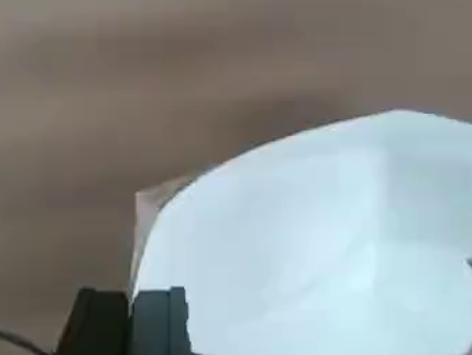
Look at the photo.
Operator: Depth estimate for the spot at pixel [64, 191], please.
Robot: Looks like 31.9 cm.
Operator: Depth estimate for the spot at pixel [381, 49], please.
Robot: Looks like 32.9 cm.
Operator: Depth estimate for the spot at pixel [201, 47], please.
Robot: Looks like 30.4 cm.
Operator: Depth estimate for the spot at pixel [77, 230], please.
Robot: Looks like 33.1 cm.
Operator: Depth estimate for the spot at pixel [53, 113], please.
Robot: Looks like 29.9 cm.
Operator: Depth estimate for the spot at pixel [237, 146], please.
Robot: Looks like 33.3 cm.
